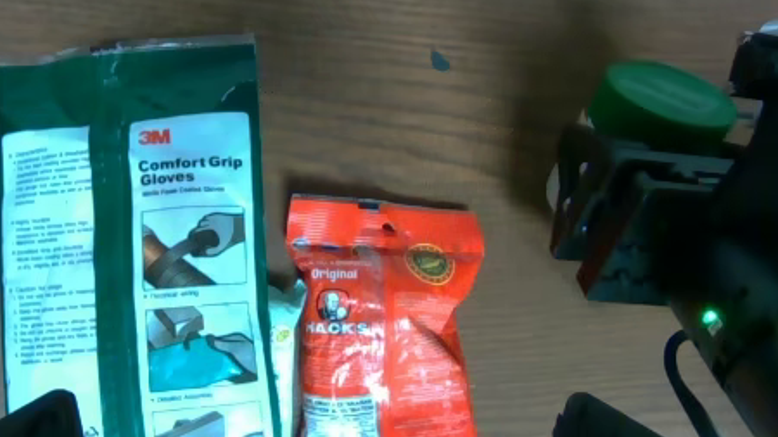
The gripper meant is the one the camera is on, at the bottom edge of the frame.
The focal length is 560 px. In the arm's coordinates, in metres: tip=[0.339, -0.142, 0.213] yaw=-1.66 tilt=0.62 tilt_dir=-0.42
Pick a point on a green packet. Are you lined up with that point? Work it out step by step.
Green packet: pixel (135, 311)
Where the gripper would land if lowered vertically: (228, 340)
Error right in the picture ~ -0.044 m
Error up in the picture ~ 0.013 m
Picture right, in the arm's axes = (cos(yaw), sin(yaw)) = (cos(-1.66), sin(-1.66)) = (-0.089, -0.996)
Picture up, in the arm's axes = (-sin(yaw), cos(yaw)) = (0.996, -0.089)
Move = error right * picture right + error up * picture up = -0.044 * (-0.089, -0.996) + 0.013 * (0.996, -0.089) = (0.017, 0.043) m
Target = tip + move = (0.339, -0.142) + (0.017, 0.043) = (0.356, -0.099) m
Distance to move = sqrt(0.017**2 + 0.043**2) = 0.046 m
Lined up (within 0.02 m)? 0.046 >= 0.02, so no
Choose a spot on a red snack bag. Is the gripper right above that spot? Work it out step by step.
Red snack bag: pixel (386, 256)
Where the gripper would land if lowered vertically: (228, 340)
Error right in the picture ~ 0.082 m
Error up in the picture ~ 0.044 m
Picture right, in the arm's axes = (cos(yaw), sin(yaw)) = (cos(-1.66), sin(-1.66)) = (-0.089, -0.996)
Picture up, in the arm's axes = (-sin(yaw), cos(yaw)) = (0.996, -0.089)
Move = error right * picture right + error up * picture up = 0.082 * (-0.089, -0.996) + 0.044 * (0.996, -0.089) = (0.037, -0.086) m
Target = tip + move = (0.339, -0.142) + (0.037, -0.086) = (0.376, -0.228) m
Distance to move = sqrt(0.037**2 + (-0.086)**2) = 0.094 m
Lined up (within 0.02 m)? 0.094 >= 0.02, so no
